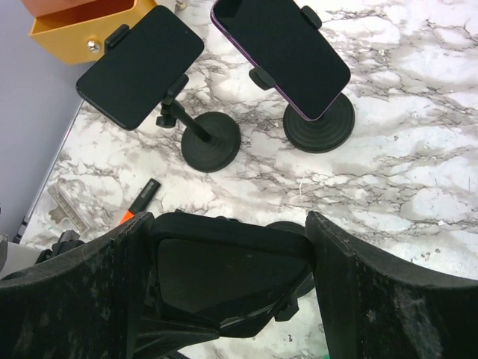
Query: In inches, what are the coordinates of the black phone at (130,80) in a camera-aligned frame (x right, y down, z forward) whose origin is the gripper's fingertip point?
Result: (-4.4, -5.0, 6.2)
